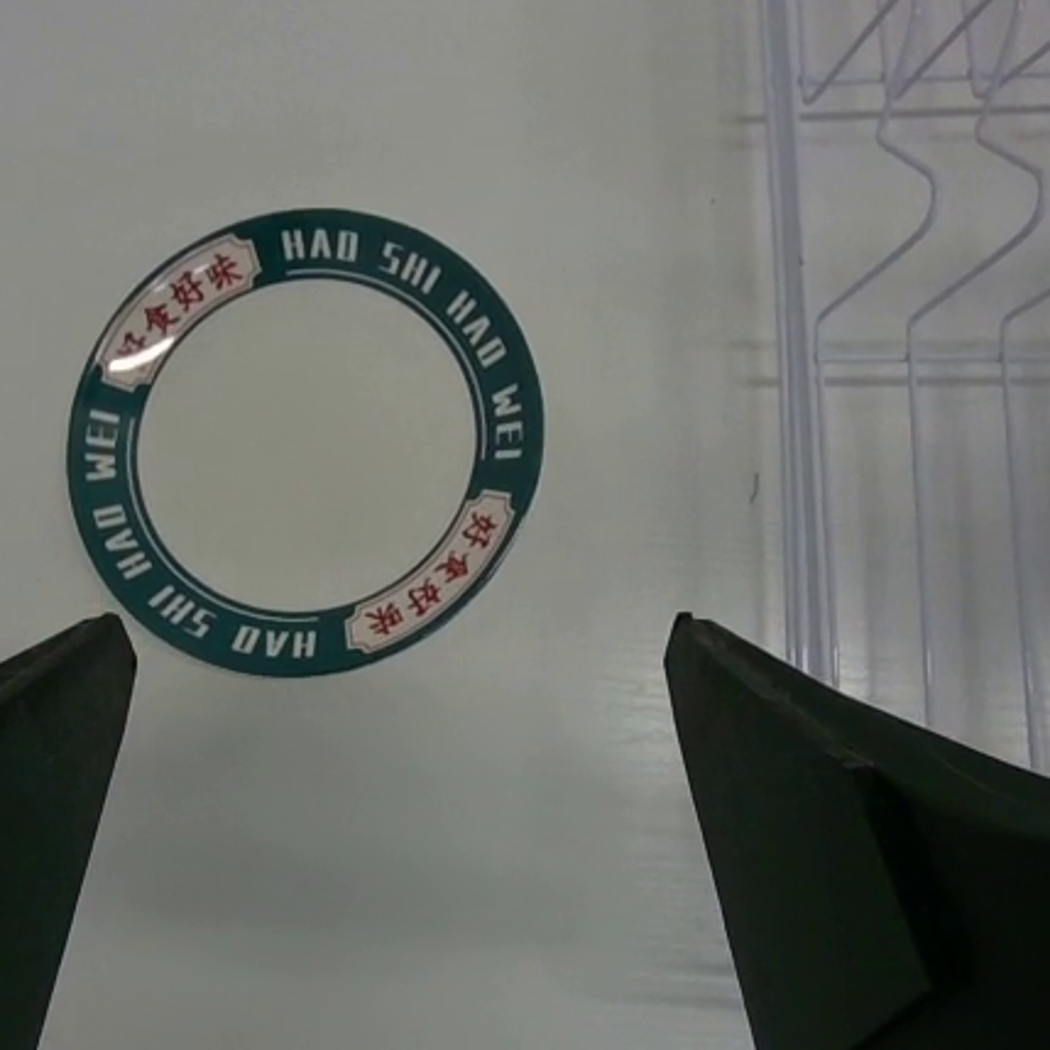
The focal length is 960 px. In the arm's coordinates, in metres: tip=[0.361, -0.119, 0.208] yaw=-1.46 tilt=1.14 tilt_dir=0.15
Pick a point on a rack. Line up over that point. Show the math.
Rack: at (992, 99)
Spot straight below the gripper: (469, 723)
Error right in the image ≈ 0.208 m
Error up in the image ≈ 0.231 m
Image right, in the arm's axes = (cos(yaw), sin(yaw)) = (cos(-1.46), sin(-1.46)) = (0.111, -0.994)
Image up, in the arm's axes = (-sin(yaw), cos(yaw)) = (0.994, 0.111)
Move = error right × image right + error up × image up = 0.208 × (0.111, -0.994) + 0.231 × (0.994, 0.111) = (0.253, -0.181) m
New position = tip + move = (0.361, -0.119) + (0.253, -0.181) = (0.614, -0.300) m
Length of the move = √(0.253² + (-0.181)²) = 0.311 m
Lined up before the move (within 0.02 m)? 0.311 ≥ 0.02, so no
